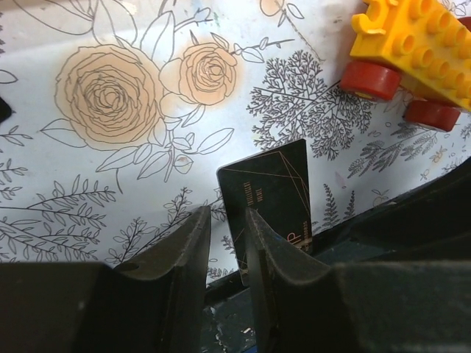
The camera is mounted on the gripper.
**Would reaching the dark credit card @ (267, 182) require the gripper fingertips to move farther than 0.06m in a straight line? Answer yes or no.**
No

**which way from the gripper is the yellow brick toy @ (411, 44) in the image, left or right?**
Right

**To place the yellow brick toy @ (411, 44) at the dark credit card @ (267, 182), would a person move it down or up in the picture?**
Down

